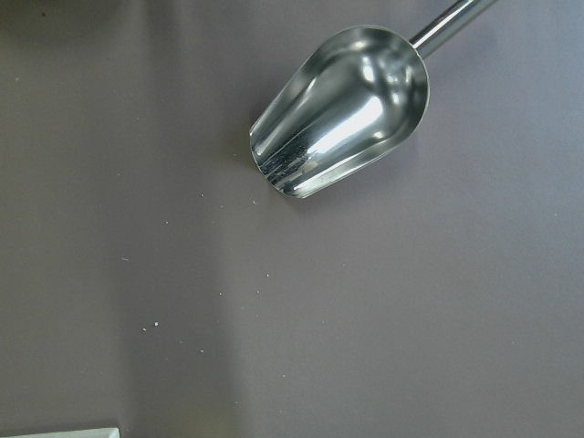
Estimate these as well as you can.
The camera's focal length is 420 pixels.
The real-world distance between pixel (416, 31) and pixel (359, 21) is approximately 49 mm.
The estimated depth of pixel (51, 411) from the camera is 356 mm.
From pixel (284, 216) to pixel (371, 114) it is 109 mm.
The range from the camera to pixel (284, 216) is 357 mm.
From the viewpoint of this photo, pixel (416, 31) is 356 mm away.
